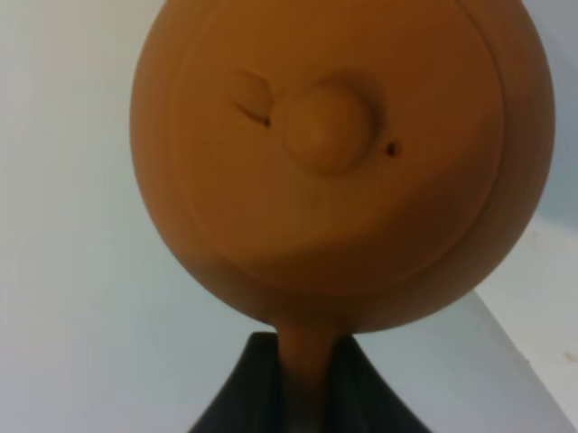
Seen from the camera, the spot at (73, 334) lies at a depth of 305 millimeters.
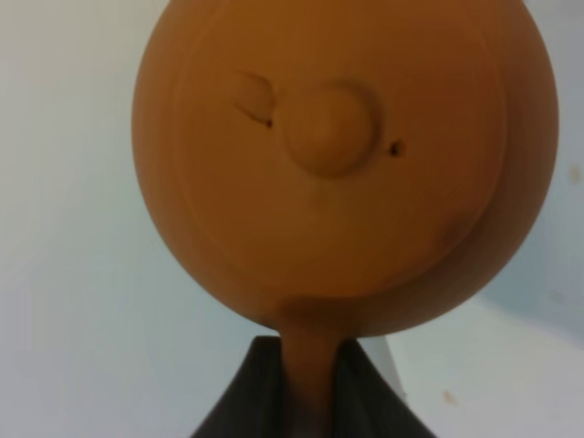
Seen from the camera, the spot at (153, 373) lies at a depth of 308 millimeters.
